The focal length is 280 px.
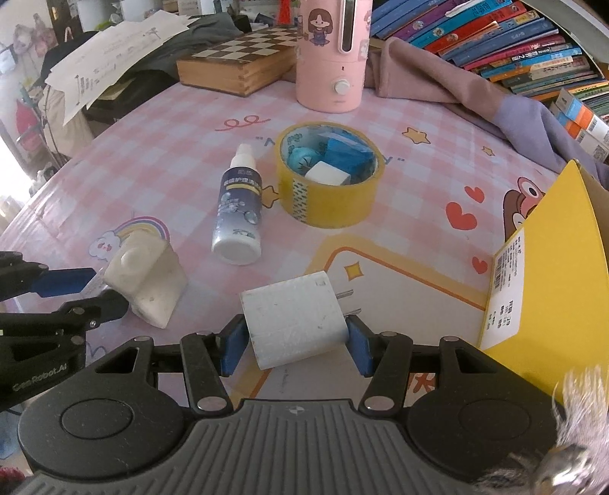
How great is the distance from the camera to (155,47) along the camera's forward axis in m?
0.35

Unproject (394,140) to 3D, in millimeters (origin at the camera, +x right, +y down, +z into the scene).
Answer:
(113, -128, 291)

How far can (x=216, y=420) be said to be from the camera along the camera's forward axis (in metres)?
0.05

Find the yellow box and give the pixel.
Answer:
(551, 274)

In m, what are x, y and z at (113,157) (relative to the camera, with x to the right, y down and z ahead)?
(-0.221, -0.117, 0.281)

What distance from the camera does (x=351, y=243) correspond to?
214 mm

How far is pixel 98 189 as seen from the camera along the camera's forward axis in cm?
25.3

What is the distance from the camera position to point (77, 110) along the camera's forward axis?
365 millimetres

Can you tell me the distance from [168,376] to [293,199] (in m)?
0.15

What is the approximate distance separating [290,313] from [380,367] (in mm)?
62

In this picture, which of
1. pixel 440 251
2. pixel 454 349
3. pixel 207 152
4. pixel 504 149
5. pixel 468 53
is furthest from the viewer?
pixel 468 53

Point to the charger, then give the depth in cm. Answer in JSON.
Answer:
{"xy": [295, 318], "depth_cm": 12.9}

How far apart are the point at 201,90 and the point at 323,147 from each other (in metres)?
0.26

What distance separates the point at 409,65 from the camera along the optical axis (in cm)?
33.3

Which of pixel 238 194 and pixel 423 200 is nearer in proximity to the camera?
pixel 238 194

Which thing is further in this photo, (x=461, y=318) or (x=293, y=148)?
(x=293, y=148)

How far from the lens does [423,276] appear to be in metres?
0.20

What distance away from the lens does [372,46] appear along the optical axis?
14.67 inches

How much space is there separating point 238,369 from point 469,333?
163 mm
